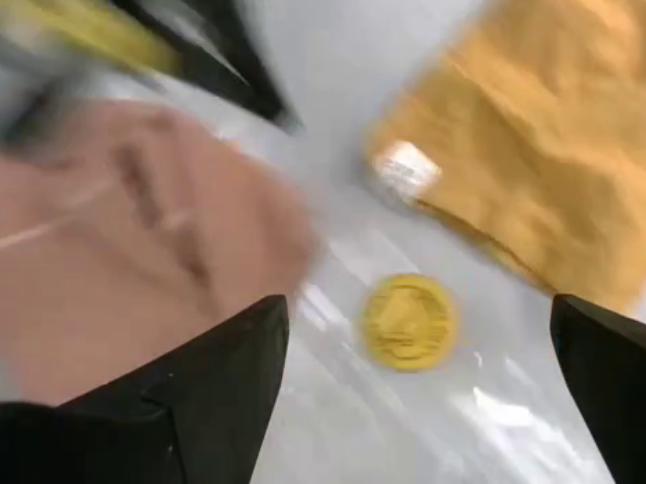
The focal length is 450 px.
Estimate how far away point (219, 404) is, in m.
0.070
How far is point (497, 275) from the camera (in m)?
0.328
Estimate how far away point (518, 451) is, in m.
0.307
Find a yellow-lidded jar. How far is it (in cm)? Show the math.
Location: (408, 321)
Edges: (395, 370), (423, 276)
Size in the image = sqrt((423 - 395)**2 + (370 - 276)**2) = 98 px
Real size ~ 7.1 cm
Depth = focal length * real size / size in the image = 450 * 7.1 / 98 = 32.6 cm
